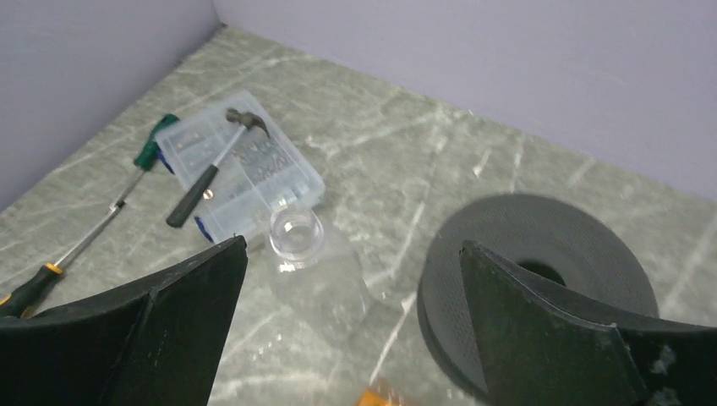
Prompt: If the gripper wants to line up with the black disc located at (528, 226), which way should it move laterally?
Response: right

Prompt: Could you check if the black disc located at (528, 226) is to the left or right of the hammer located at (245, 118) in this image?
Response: right

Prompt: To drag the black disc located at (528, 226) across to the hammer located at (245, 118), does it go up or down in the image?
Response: up

